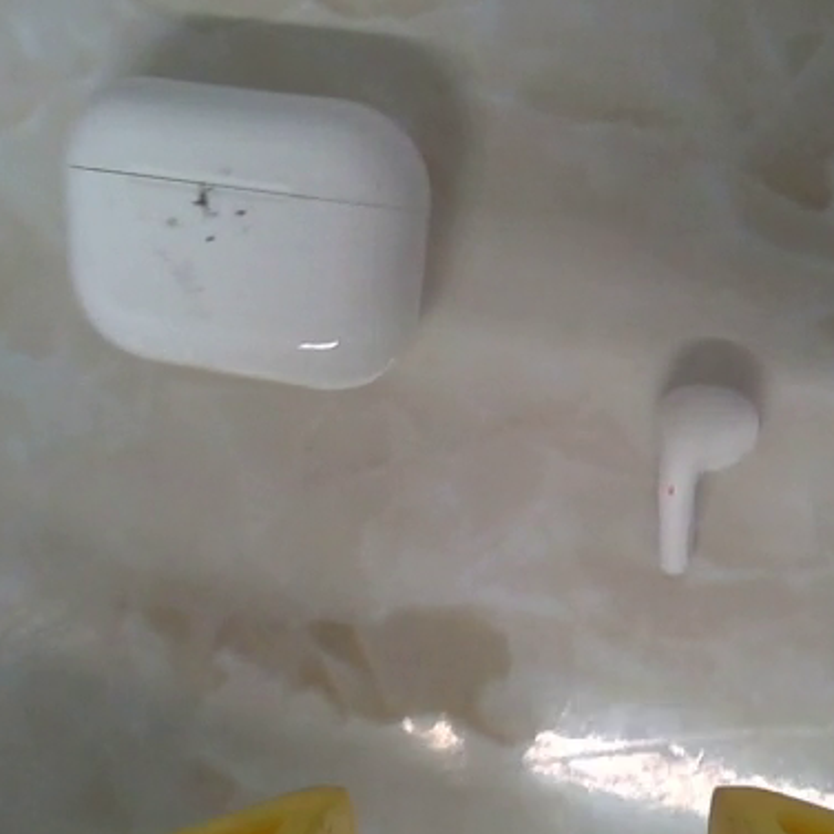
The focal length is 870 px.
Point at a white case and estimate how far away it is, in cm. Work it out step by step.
Pixel: (248, 226)
Edges: (68, 212), (423, 255)
Span in the image = √((423 - 68)² + (255 - 212)²) = 358 px
Real span ≈ 5.7 cm
Distance from the camera = focal length · real span / span in the image = 870 · 5.7 / 358 = 13.9 cm
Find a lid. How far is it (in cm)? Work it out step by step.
Pixel: (155, 127)
Edges: (81, 119), (422, 161)
Span in the image = √((422 - 81)² + (161 - 119)²) = 344 px
Real span ≈ 5.4 cm
Distance from the camera = focal length · real span / span in the image = 870 · 5.4 / 344 = 13.7 cm
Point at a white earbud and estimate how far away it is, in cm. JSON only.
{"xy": [711, 423], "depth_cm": 14.2}
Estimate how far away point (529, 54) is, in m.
0.136
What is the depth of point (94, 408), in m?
0.168
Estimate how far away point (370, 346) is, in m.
0.136
